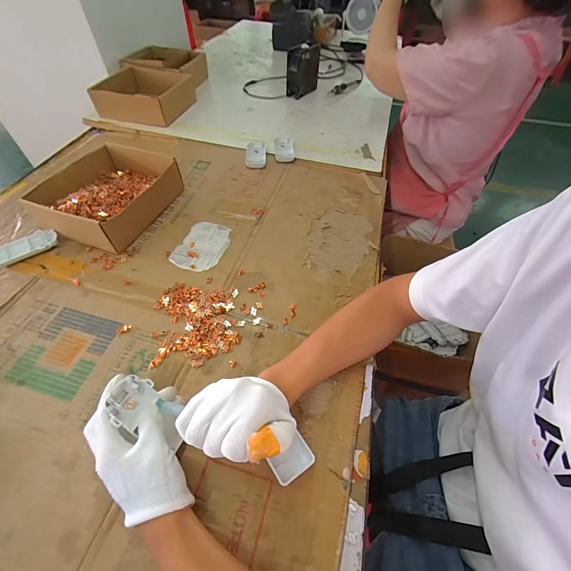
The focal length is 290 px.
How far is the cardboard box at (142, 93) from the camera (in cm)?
82.6
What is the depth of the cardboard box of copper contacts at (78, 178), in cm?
56.2
